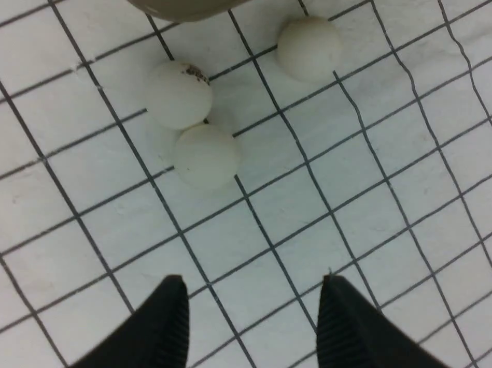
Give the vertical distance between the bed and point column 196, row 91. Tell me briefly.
It's 1.4 inches up.
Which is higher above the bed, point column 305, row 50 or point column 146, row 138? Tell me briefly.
Point column 305, row 50 is higher.
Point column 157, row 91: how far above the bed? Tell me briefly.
It's 1.4 inches up.
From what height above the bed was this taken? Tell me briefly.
It's 11.4 inches up.
